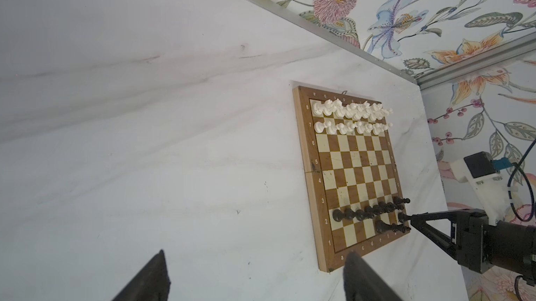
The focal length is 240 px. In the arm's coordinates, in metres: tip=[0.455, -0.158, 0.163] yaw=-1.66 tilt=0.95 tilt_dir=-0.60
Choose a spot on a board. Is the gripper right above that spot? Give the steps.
Board: at (350, 162)
Spot straight below the gripper: (159, 240)
Offset right in the image ≈ 0.277 m
Offset up in the image ≈ 0.095 m
Image right, in the arm's axes = (cos(yaw), sin(yaw)) = (cos(-1.66), sin(-1.66)) = (-0.089, -0.996)
Image up, in the arm's axes = (-sin(yaw), cos(yaw)) = (0.996, -0.089)
Move = offset right × image right + offset up × image up = 0.277 × (-0.089, -0.996) + 0.095 × (0.996, -0.089) = (0.070, -0.284) m
Target = tip + move = (0.455, -0.158) + (0.070, -0.284) = (0.525, -0.442) m
Distance to move = √(0.070² + (-0.284)²) = 0.292 m
Lined up (within 0.02 m)? 0.292 ≥ 0.02, so no
